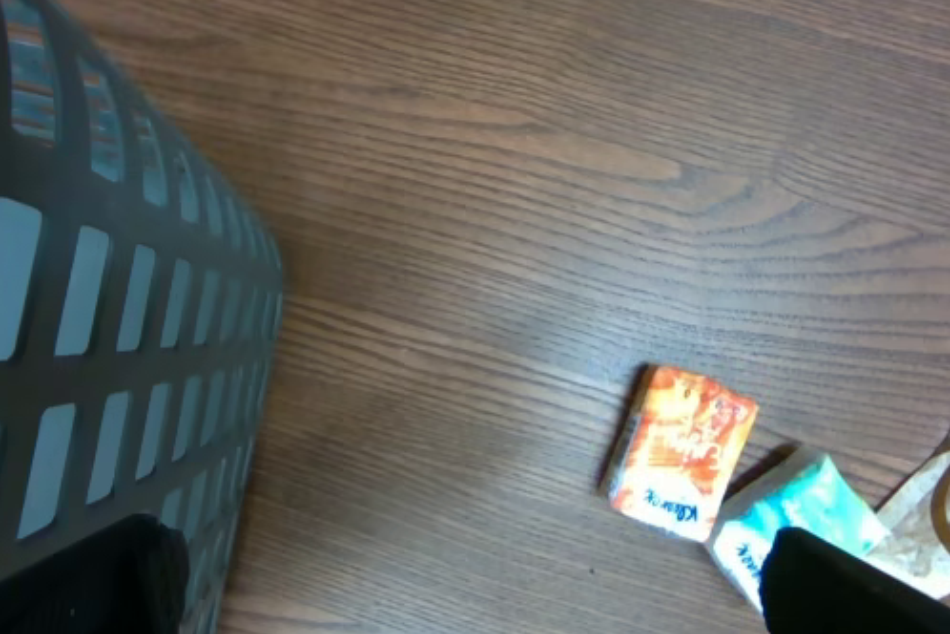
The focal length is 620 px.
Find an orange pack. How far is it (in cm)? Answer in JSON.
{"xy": [680, 445], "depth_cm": 30.4}
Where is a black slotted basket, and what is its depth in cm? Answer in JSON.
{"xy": [69, 342], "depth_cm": 12.3}
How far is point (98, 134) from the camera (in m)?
0.123
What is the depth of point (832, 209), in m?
0.330
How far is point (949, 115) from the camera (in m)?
0.329
